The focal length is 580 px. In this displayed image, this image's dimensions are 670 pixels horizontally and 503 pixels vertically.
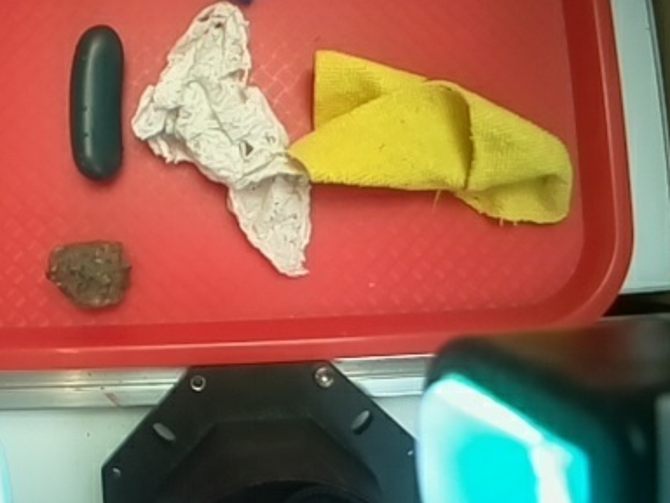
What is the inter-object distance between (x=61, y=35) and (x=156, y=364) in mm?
164

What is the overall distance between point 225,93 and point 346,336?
12.1cm

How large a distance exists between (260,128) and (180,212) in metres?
0.058

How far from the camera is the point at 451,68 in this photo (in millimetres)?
296

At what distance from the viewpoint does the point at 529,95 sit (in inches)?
11.98

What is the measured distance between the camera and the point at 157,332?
10.20 inches

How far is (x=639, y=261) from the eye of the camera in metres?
0.319

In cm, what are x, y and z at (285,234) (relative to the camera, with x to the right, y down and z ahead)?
(-2.2, -0.8, 27.1)

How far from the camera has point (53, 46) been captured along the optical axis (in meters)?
0.253

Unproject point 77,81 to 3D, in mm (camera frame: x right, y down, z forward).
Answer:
(-113, -76, 238)

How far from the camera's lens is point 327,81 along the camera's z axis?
10.29 inches

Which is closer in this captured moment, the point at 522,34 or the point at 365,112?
the point at 365,112

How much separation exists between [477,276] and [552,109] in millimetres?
94

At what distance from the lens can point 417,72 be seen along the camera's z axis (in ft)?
0.958

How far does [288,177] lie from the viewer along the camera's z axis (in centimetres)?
26.5

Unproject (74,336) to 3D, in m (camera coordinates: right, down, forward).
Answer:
(-0.118, 0.040, 0.250)

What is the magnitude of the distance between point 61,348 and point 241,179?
4.36 inches

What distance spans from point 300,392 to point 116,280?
96mm

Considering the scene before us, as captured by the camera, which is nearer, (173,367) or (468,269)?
(173,367)

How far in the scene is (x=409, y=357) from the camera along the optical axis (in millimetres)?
288

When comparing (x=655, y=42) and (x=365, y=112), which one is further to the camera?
(x=655, y=42)
